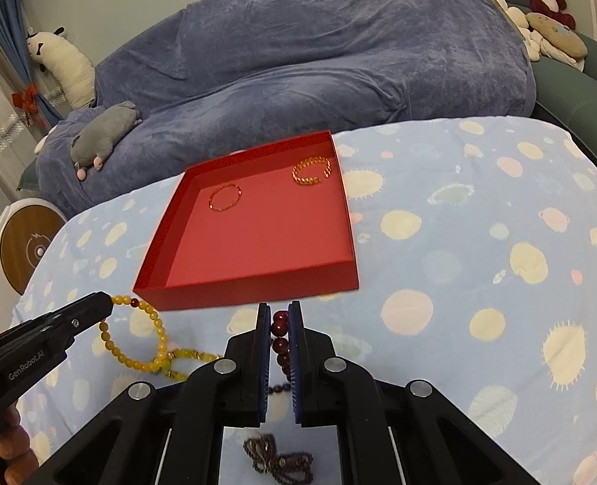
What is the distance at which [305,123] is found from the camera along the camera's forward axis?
0.824 metres

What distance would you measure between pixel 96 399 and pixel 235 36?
1355 millimetres

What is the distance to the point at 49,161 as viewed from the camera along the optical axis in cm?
87.8

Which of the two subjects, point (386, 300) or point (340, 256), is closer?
point (386, 300)

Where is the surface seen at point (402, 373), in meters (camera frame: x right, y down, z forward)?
(0.086, 0.105, 0.195)

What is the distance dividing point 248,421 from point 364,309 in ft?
0.647

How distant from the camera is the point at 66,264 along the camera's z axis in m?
0.444

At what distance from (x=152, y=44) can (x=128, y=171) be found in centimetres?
82.6

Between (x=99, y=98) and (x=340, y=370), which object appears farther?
(x=99, y=98)

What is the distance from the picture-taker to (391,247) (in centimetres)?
27.9

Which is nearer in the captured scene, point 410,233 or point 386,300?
point 386,300

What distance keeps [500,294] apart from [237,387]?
0.824ft

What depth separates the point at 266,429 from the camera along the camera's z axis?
190 millimetres

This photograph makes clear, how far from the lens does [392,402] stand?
64mm

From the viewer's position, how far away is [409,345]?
20.9cm

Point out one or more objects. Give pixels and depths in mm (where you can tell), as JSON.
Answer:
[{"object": "dark red bead bracelet", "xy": [279, 337]}, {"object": "yellow bracelet", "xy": [158, 337]}, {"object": "gold bracelet", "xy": [312, 171]}, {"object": "thin red bangle", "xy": [226, 197]}, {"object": "tray", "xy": [256, 252], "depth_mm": 323}]

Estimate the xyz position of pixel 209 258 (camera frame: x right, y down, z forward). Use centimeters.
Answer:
(-11.2, 2.0, 33.7)

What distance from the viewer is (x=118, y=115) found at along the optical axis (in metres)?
1.034
